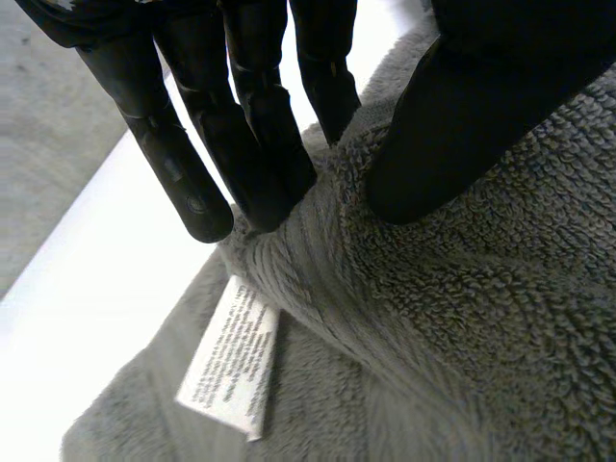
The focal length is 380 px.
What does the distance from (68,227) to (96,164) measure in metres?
0.136

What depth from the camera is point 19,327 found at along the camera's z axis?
1.303 ft

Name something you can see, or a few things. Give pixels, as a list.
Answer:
- towel (462, 318)
- white care label (232, 356)

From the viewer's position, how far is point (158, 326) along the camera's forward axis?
221mm

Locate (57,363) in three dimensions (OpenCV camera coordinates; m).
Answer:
(-0.193, 0.099, 0.288)

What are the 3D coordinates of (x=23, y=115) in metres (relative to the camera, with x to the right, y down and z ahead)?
(-0.401, -0.167, 0.527)

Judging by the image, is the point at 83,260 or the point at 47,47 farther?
the point at 47,47

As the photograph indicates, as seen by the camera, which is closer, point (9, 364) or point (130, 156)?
point (9, 364)

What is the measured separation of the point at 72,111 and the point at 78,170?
9.0cm

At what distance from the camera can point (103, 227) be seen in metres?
0.399

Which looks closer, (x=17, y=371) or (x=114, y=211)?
(x=17, y=371)

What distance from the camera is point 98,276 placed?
33.2 centimetres

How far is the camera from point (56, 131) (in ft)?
1.821

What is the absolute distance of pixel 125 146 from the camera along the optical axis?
0.556m

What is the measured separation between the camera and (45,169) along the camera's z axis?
1.804 ft

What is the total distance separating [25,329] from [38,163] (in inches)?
10.95

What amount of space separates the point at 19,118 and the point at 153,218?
0.365 m

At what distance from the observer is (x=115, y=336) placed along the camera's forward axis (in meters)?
0.252
